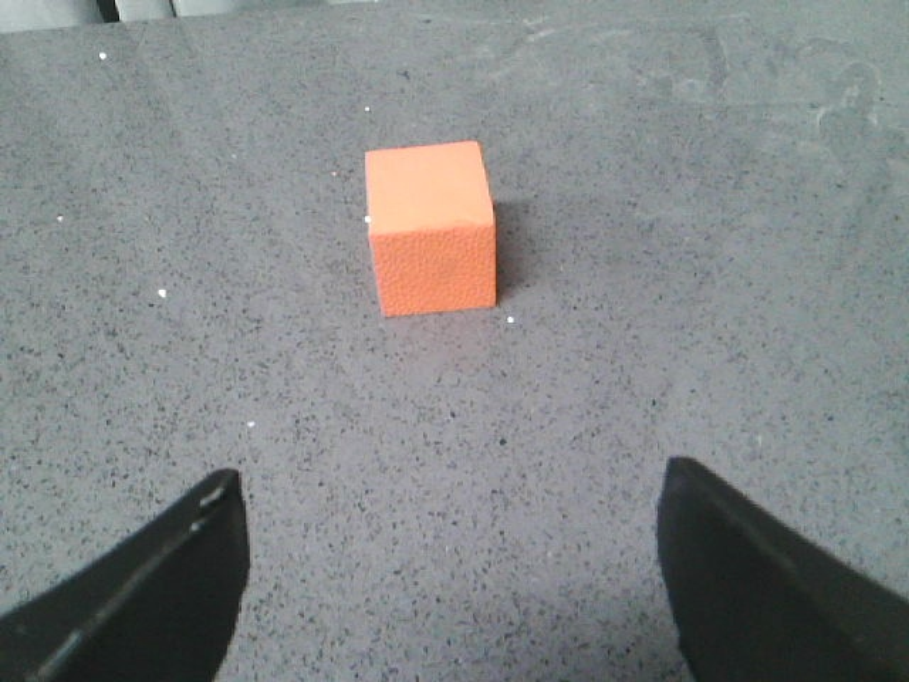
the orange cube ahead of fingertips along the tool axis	23.9 centimetres
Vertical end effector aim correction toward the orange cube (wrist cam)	up
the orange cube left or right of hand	left
